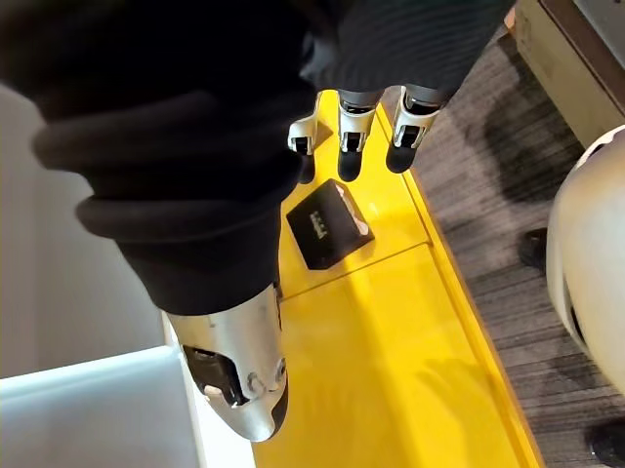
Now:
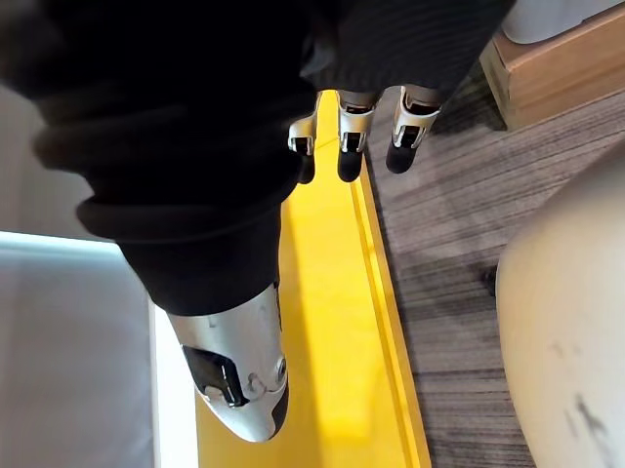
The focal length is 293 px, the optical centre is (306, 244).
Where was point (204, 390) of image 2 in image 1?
on the gripper
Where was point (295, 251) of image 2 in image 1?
[385, 381]
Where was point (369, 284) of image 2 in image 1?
[505, 436]
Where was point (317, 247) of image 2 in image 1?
[418, 379]
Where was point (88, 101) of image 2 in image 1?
on the gripper
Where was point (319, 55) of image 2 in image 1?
on the gripper
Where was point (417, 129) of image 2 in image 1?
on the gripper
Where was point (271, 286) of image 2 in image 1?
on the gripper
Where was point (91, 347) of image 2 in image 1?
out of view
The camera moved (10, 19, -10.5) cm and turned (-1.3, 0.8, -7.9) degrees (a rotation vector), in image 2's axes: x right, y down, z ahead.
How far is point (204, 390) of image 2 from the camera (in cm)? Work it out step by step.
In image 1: it moves with the camera, so can't triangulate
Depth by eye ≈ 6.7 cm
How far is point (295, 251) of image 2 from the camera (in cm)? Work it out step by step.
In image 1: (385, 381)
Lens distortion: small
With the camera's turn undone = (385, 381) rotated by (1.3, -0.8, 7.9) degrees = (361, 382)
Parallax in y = 382 − 251 = 131 px
Pixels from centre = 382 − 244 = 138 px
Depth = (focal length × move down − pixels from centre × move ahead) ÷ parallax = (293 × 19 − 138 × (-10.5)) ÷ 131 = (5567 − (-1449)) ÷ 131 = 7016 ÷ 131 = 53.6 cm
